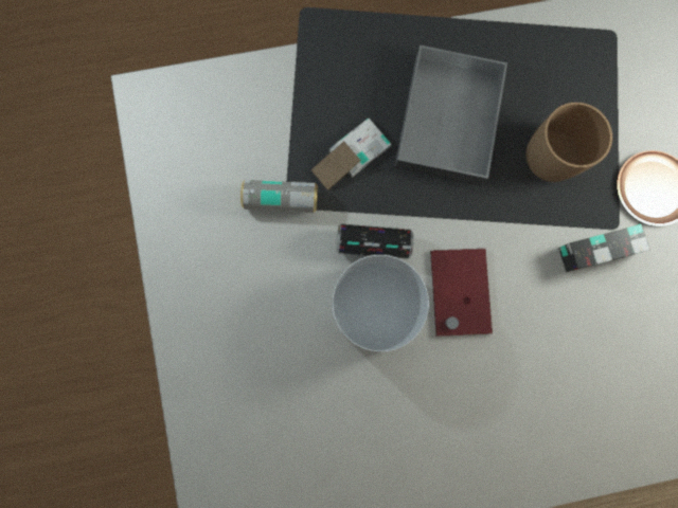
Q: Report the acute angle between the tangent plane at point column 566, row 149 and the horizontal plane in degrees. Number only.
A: 0
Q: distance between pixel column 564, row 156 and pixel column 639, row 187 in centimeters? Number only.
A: 15.3
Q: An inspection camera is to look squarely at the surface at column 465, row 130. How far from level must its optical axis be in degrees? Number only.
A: 90
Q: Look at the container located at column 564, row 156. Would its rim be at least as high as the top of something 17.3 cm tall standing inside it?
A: no
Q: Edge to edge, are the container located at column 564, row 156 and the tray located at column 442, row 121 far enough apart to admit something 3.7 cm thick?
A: yes
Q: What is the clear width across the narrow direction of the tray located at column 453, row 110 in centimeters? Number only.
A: 15.8
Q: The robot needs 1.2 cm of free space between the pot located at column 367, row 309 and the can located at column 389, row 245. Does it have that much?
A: no
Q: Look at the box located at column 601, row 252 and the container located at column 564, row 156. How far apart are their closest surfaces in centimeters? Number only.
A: 11.4
